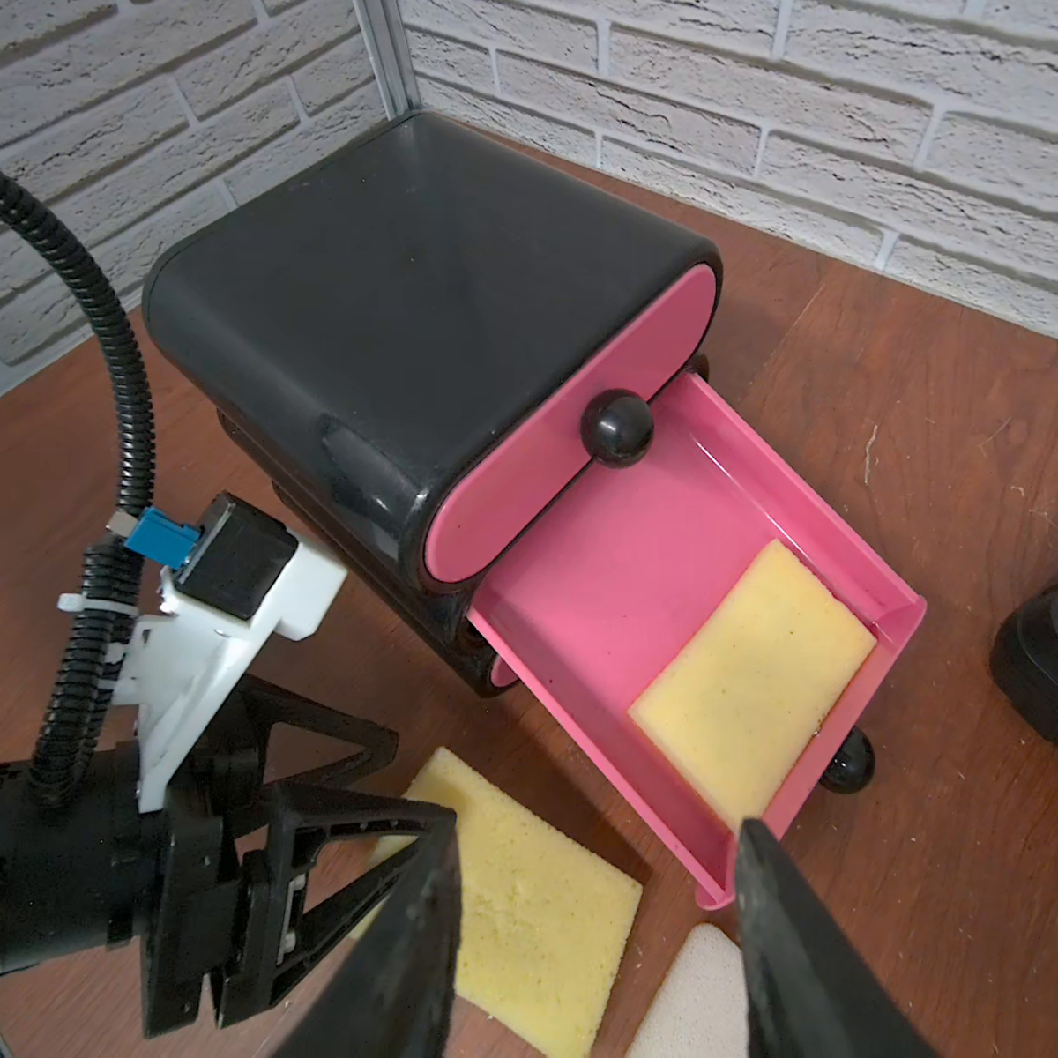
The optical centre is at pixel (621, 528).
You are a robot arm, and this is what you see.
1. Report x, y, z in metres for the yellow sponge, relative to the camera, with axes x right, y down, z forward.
(0.077, 0.068, 0.288)
